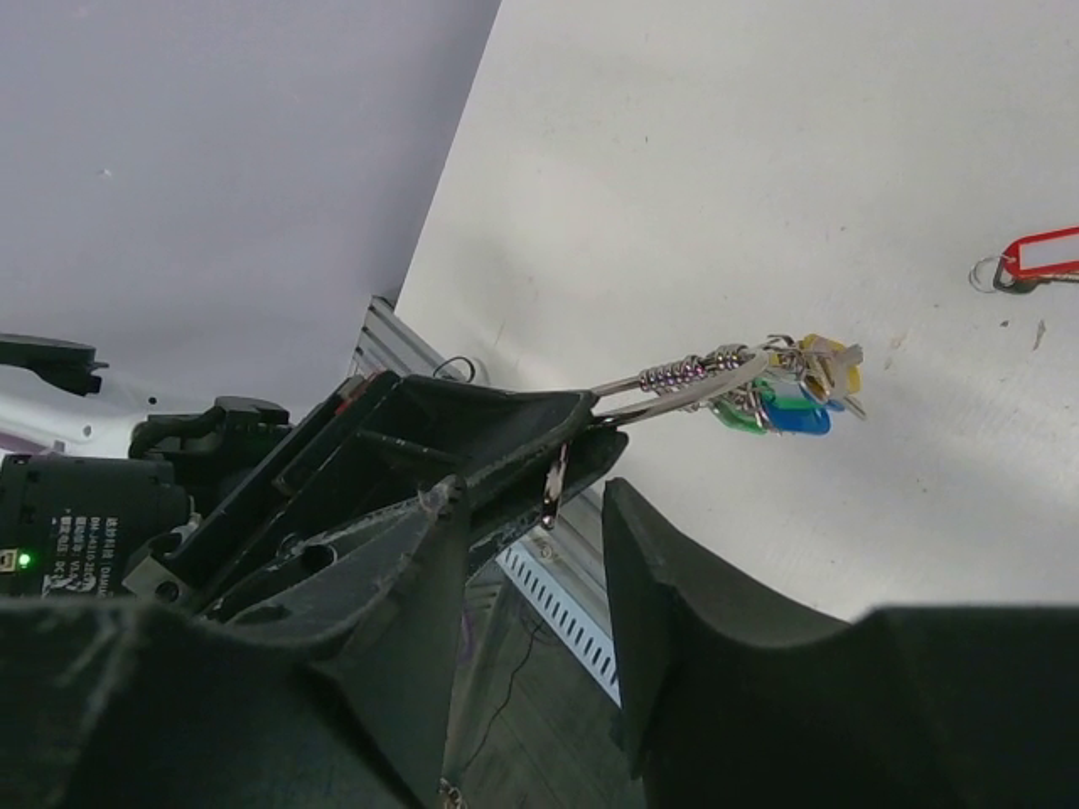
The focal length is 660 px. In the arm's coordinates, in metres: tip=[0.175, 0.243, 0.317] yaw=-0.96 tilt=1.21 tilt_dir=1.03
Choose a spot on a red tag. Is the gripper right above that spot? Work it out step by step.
Red tag: at (1047, 253)
Where the gripper would land: (578, 487)
Error right in the image ≈ 0.057 m
Error up in the image ≈ 0.121 m
Image right, in the arm's axes = (cos(yaw), sin(yaw)) = (cos(-0.96), sin(-0.96)) = (0.574, -0.819)
Image up, in the arm's axes = (-sin(yaw), cos(yaw)) = (0.819, 0.574)
Move = error right · image right + error up · image up = 0.057 · (0.574, -0.819) + 0.121 · (0.819, 0.574) = (0.132, 0.023) m
New position = tip + move = (0.175, 0.243) + (0.132, 0.023) = (0.307, 0.266) m
Distance to move = √(0.132² + 0.023²) = 0.134 m
Lined up (within 0.02 m)? 0.134 ≥ 0.02, so no
